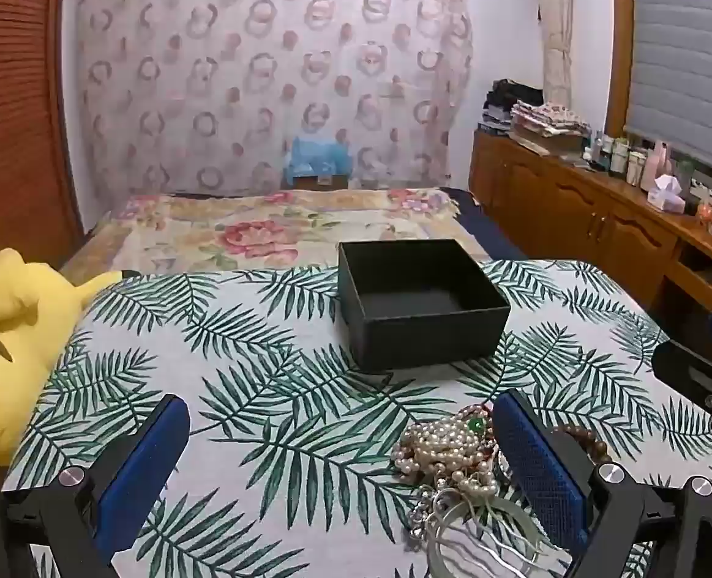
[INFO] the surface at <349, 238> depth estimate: 1.19 meters
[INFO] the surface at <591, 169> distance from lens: 1.46 meters
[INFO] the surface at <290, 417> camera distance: 0.26 meters
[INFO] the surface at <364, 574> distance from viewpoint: 0.17 meters
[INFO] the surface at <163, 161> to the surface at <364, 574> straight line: 2.23 meters
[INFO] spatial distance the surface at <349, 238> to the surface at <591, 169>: 1.23 meters
